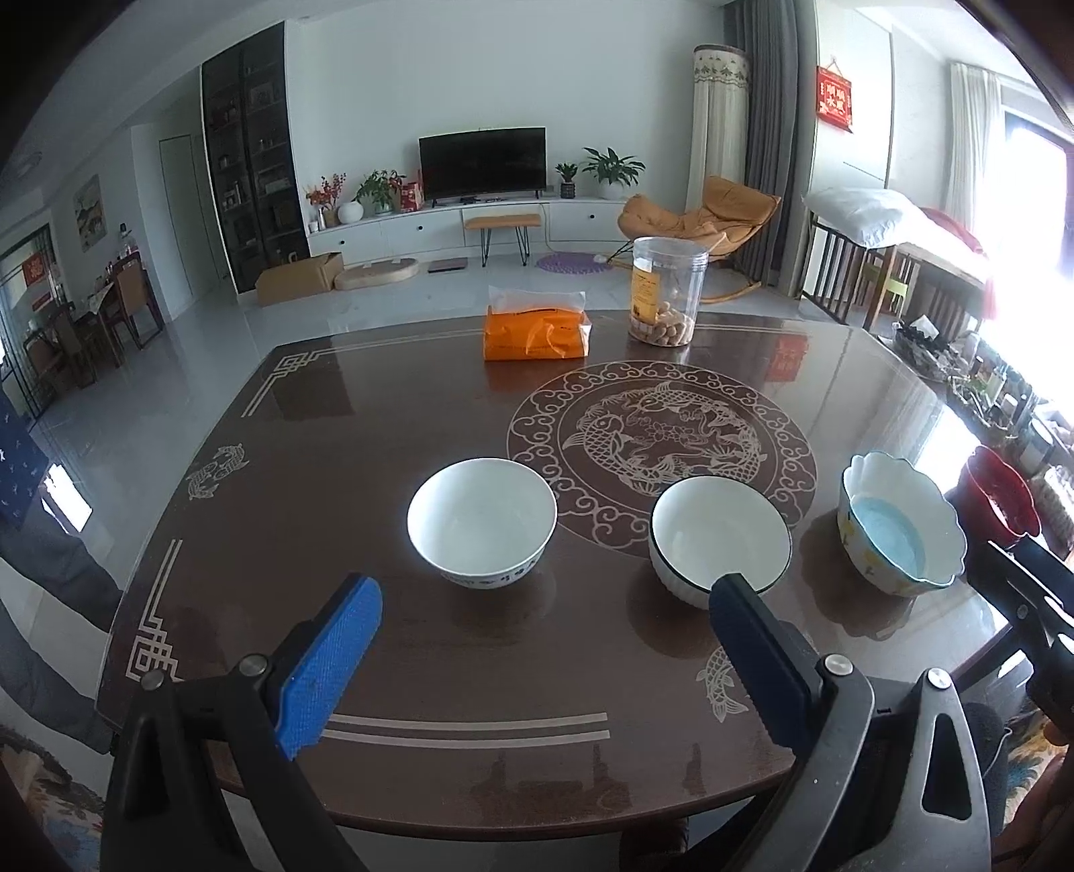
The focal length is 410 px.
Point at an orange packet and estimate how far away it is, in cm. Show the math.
Location: (542, 334)
Edge pixels: (484, 333), (589, 336)
Apparent span = √((589 - 484)² + (336 - 333)²) = 105 px
True span ≈ 14.4 cm
Depth = focal length · true span / apparent span = 410 · 14.4 / 105 = 56.2 cm
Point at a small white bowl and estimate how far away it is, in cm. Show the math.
Location: (482, 519)
Edge pixels: (419, 488), (542, 551)
Apparent span = √((542 - 419)² + (551 - 488)²) = 138 px
True span ≈ 10.9 cm
Depth = focal length · true span / apparent span = 410 · 10.9 / 138 = 32.4 cm
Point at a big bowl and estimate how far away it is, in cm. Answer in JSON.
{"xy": [881, 513], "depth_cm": 33.8}
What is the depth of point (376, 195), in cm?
230.9
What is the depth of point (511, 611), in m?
0.302
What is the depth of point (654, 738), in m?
0.225
